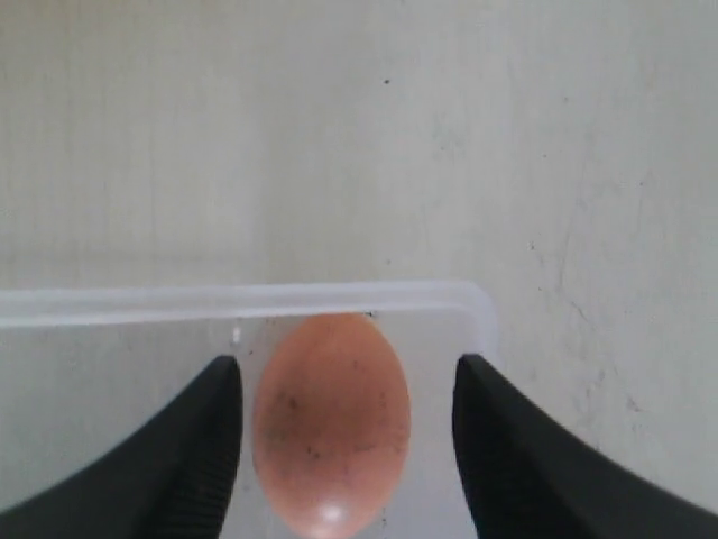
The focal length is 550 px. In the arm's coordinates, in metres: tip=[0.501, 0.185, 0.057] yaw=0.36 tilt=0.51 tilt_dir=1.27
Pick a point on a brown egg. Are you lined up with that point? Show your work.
Brown egg: pixel (332, 414)
Spot straight below the gripper: (337, 381)
Gap right in the image ≈ -0.001 m
Gap up in the image ≈ -0.008 m
Image right, in the arm's axes = (cos(yaw), sin(yaw)) = (cos(0.36), sin(0.36)) = (0.936, 0.352)
Image up, in the arm's axes = (-sin(yaw), cos(yaw)) = (-0.352, 0.936)
Move = gap right * image right + gap up * image up = -0.001 * (0.936, 0.352) + (-0.008) * (-0.352, 0.936) = (0.002, -0.008) m
Target = tip + move = (0.501, 0.185) + (0.002, -0.008) = (0.503, 0.177) m
Length of the move = sqrt(0.002^2 + (-0.008)^2) = 0.008 m
Lined up (within 0.02 m)? 0.008 < 0.02, so yes
